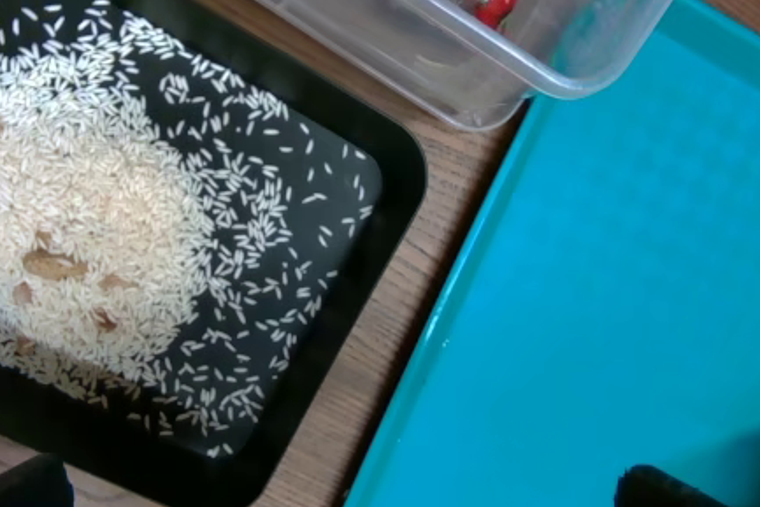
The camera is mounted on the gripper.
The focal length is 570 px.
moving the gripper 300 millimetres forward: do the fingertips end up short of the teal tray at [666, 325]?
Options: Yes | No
No
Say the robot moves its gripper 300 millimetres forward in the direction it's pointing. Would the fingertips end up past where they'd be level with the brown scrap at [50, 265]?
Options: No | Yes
Yes
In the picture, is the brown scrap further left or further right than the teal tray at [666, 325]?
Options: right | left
left
